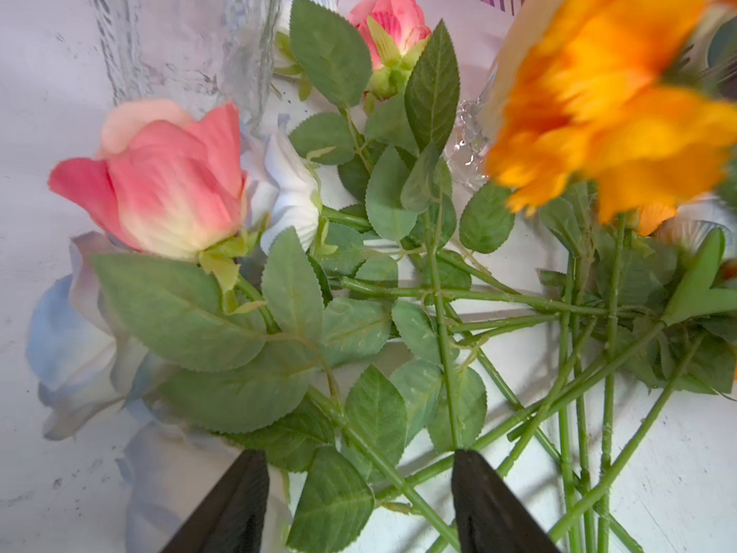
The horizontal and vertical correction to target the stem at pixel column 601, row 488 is 0.146 m right and 0.117 m down.
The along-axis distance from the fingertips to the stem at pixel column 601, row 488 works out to 0.072 m.
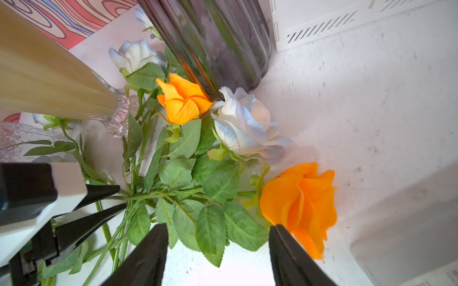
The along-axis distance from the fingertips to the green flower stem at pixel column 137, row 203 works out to 0.099 m.
